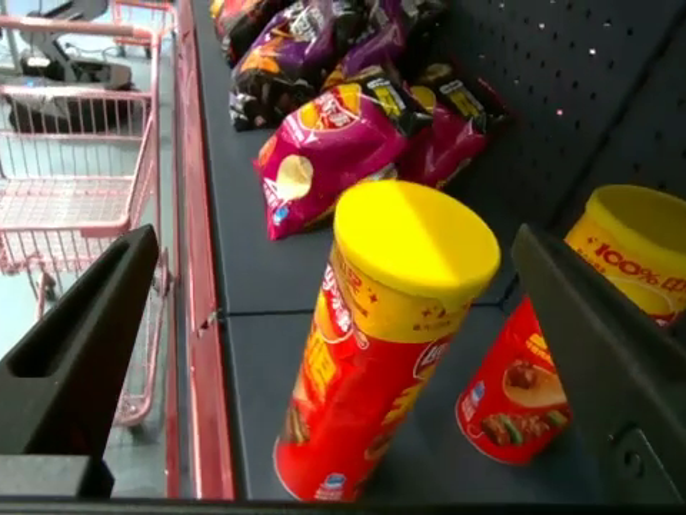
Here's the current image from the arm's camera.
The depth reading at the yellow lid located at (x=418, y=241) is 19.3 cm.
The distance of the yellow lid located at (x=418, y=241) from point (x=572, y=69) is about 32.7 cm.
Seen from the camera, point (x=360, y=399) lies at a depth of 22.9 cm.
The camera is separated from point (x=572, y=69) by 42.6 cm.
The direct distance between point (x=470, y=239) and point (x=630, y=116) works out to 25.9 cm.
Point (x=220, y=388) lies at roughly 36.3 cm from the camera.
